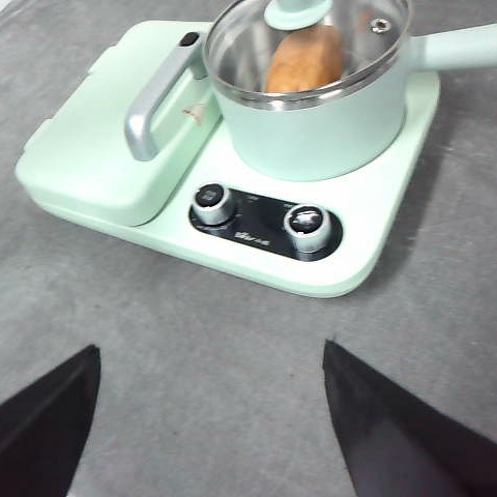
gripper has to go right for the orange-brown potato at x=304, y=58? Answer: Yep
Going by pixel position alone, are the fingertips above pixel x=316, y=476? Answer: Yep
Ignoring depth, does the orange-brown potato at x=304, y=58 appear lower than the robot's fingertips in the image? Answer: Nope
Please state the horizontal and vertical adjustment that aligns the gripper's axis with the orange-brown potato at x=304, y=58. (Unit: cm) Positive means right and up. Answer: [7.1, 7.7]
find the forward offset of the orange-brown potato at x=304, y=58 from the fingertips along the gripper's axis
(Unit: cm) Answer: 27.4
